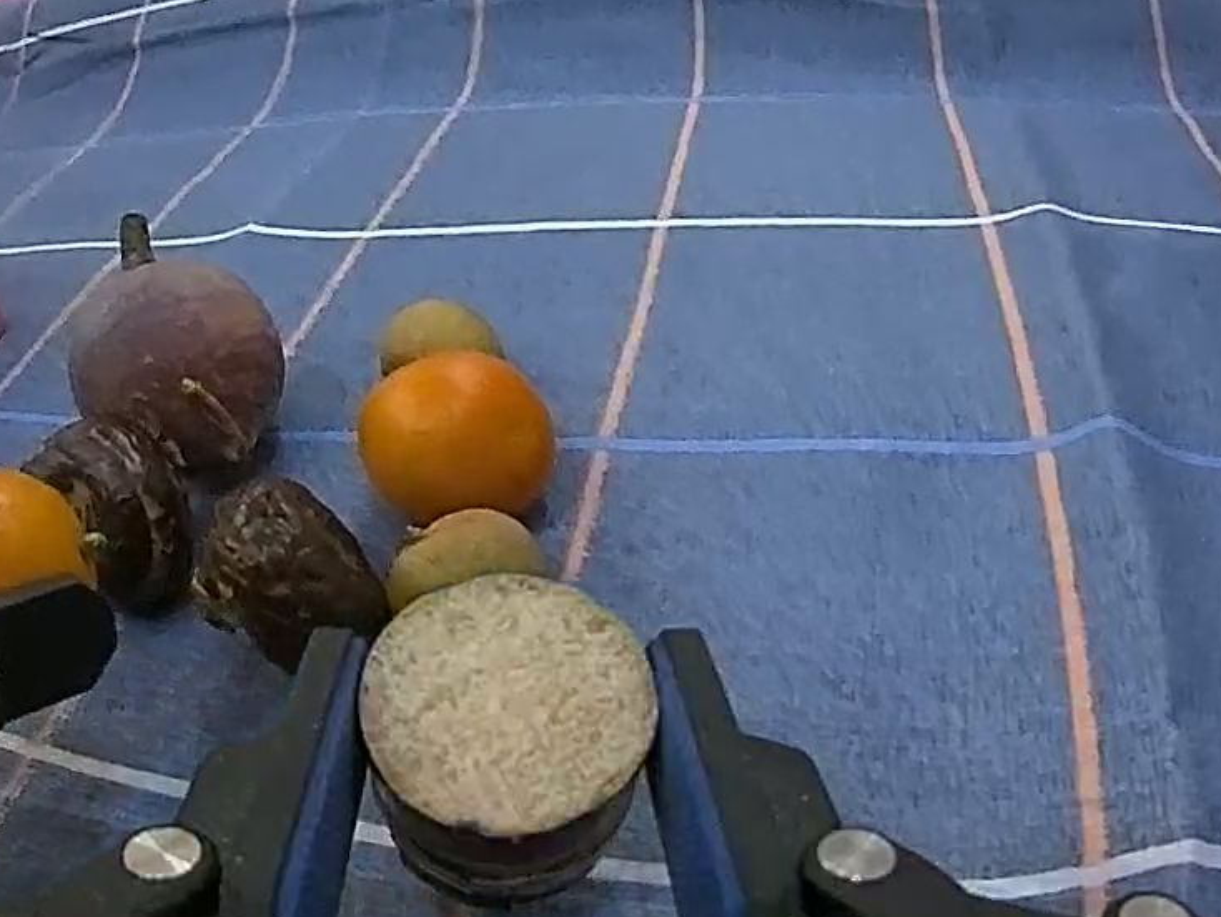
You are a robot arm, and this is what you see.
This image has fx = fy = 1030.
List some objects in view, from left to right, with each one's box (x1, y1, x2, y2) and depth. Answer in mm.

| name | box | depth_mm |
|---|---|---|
| dark brown dried mushroom | [23, 419, 191, 614] | 184 |
| dark brown dried mushroom | [191, 476, 389, 671] | 161 |
| small green-brown fruit | [378, 298, 504, 374] | 219 |
| small green-brown fruit | [386, 508, 547, 611] | 166 |

